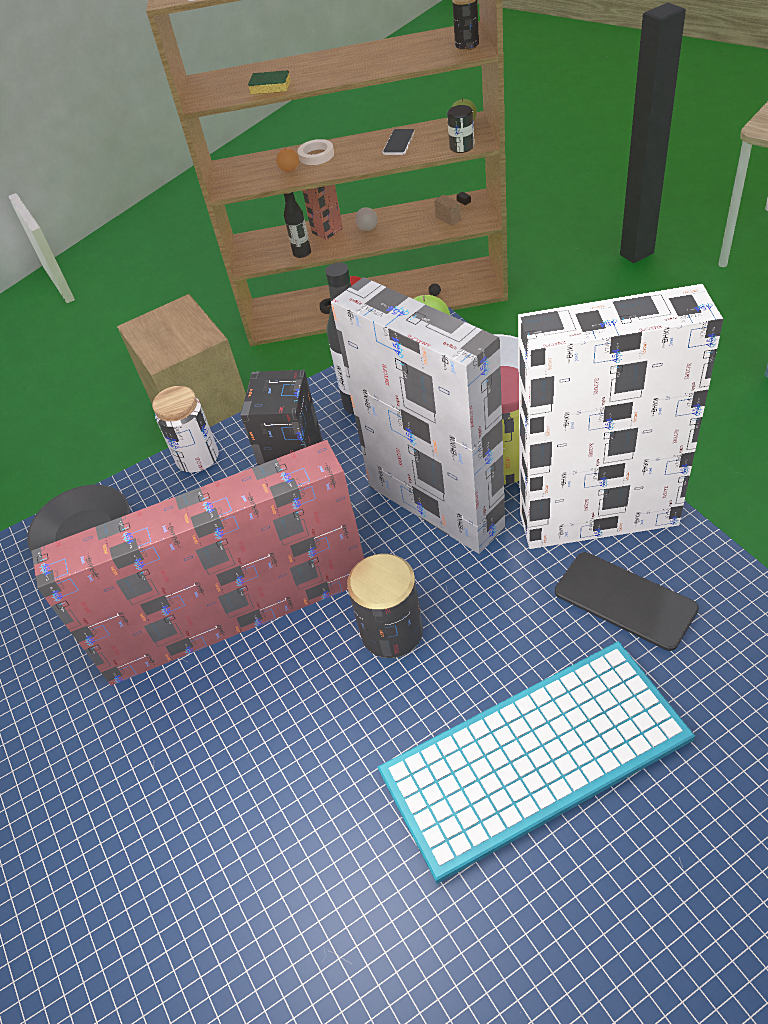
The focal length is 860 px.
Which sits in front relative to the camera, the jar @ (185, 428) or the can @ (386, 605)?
the can
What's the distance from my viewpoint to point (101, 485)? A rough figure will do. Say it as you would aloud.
one hundred twenty-one centimetres
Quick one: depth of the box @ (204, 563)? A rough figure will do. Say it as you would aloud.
ninety-three centimetres
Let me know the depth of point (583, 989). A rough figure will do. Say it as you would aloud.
seventy-six centimetres
